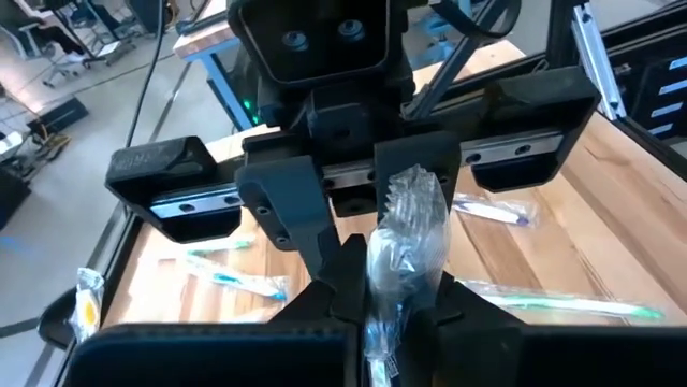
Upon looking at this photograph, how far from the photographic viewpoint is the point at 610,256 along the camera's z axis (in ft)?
1.055

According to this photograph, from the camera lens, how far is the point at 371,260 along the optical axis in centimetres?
8.2

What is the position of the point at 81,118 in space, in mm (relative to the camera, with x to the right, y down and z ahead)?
(-2803, -823, 3640)

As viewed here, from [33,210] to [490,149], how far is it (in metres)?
3.555

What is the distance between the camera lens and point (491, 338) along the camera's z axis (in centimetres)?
4.2

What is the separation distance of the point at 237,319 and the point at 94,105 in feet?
14.595

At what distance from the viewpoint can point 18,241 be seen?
2.437 metres

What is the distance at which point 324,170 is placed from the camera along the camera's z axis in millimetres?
138

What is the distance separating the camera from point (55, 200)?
105.57 inches

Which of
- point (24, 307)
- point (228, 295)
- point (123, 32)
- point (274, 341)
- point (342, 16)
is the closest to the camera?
point (274, 341)

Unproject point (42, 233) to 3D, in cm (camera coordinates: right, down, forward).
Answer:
(-213.4, 26.2, 241.8)

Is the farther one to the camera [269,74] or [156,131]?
[156,131]

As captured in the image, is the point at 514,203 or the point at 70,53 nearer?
the point at 514,203

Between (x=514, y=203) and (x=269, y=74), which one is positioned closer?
(x=269, y=74)

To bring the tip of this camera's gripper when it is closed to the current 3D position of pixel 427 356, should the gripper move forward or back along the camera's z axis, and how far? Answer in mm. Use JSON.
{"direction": "back", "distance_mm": 46}

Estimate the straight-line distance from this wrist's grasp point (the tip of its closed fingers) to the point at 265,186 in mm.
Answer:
46

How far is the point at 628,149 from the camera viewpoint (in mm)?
390

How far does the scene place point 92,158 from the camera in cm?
298.6

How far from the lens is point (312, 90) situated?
126 mm

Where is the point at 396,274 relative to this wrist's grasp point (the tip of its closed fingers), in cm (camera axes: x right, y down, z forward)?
(0.1, -0.2, -3.2)

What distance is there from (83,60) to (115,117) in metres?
1.431

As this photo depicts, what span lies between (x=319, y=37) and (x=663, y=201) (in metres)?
0.397

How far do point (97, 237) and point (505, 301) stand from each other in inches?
100.60

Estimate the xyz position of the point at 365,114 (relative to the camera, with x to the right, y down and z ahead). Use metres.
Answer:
(0.007, -0.029, 0.123)

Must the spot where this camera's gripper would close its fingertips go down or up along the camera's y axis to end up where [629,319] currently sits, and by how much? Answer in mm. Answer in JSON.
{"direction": "down", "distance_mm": 83}

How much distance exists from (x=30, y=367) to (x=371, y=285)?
2.327m

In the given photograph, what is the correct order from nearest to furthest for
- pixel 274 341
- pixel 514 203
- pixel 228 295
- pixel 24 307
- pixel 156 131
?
pixel 274 341 < pixel 514 203 < pixel 228 295 < pixel 24 307 < pixel 156 131
